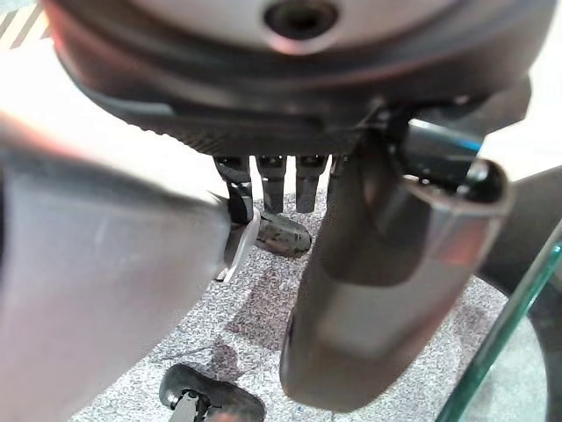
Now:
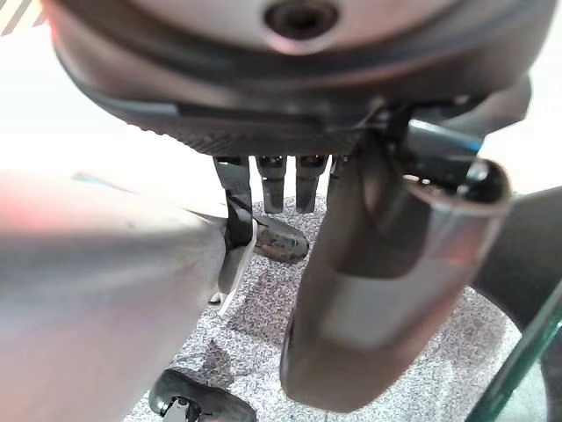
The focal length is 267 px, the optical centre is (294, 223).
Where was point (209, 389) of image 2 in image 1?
[217, 382]
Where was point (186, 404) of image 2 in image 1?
[196, 397]
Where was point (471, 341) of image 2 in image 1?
[474, 329]
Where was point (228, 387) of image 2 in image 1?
[236, 380]
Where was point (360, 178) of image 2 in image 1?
on the gripper
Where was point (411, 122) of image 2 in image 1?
on the gripper
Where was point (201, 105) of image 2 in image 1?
on the gripper
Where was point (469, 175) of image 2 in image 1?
on the gripper
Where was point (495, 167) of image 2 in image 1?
on the gripper
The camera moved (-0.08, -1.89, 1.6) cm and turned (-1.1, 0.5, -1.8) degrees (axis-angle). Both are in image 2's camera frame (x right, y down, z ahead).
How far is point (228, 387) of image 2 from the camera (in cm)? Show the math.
In image 1: (236, 380)
Lens distortion: small
Corrected for the turn = (236, 380) rotated by (1.1, -0.5, 1.8) degrees = (229, 372)
Disparity in y = 372 − 387 = -15 px
Pixels from centre = 372 − 223 = 149 px
Depth = (focal length × move down − pixels from centre × move ahead) / disparity = (267 × (-1.89) − 149 × 1.6) / (-15) = (-504.63 − 238.4) / (-15) = -743.03 / (-15) = 49.5 cm
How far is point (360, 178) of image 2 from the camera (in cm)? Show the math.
In image 1: it moves with the camera, so can't triangulate
Depth ≈ 6.9 cm
